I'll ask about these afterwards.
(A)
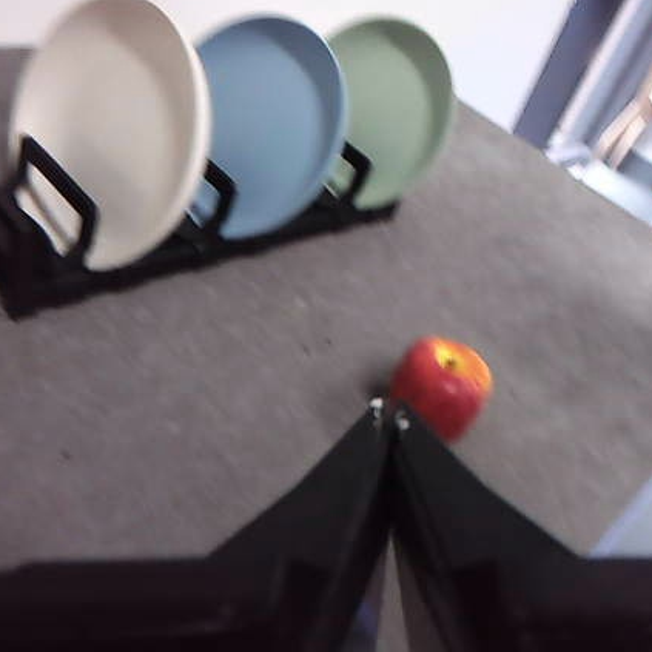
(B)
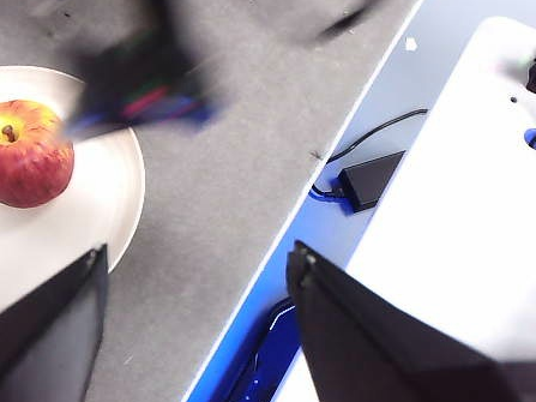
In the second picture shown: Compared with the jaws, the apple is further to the left in the image.
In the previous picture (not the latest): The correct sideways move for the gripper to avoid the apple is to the left.
